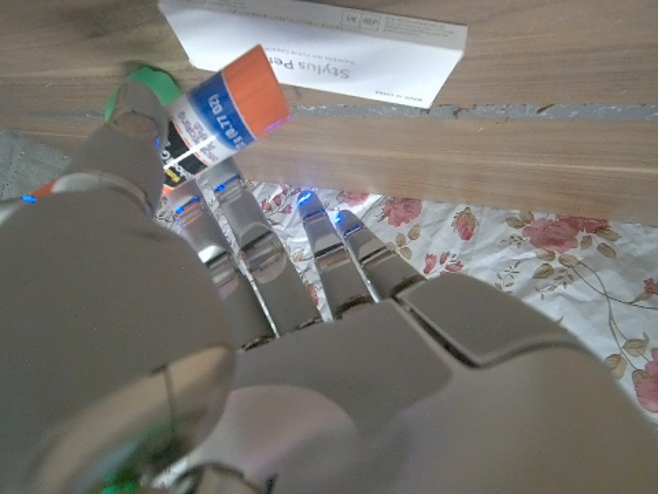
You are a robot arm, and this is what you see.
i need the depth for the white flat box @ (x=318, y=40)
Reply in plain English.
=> Close to 19.3cm.
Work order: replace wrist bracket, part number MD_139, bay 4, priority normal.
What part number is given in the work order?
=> MD_139
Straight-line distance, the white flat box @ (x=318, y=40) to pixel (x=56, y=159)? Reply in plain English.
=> Around 84.8cm.
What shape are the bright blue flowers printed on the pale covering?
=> The flowers on the covering are pinkish red, not blue.
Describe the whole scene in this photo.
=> A metallic robotic hand reaches toward a cylindrical tube with an orange end and a blue, white and black label. A white stylus pen box lies near the top against a wood-grain surface. Below is a pale covering with a pinkish-red floral pattern, and a rounded green object is partly hidden behind the thumb.
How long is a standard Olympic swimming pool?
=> 50 metres
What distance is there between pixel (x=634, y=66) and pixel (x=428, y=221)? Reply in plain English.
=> I'd say 32.0cm.
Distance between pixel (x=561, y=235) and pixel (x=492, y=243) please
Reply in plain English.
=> Around 8.1cm.
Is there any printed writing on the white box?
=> Yes, there is.
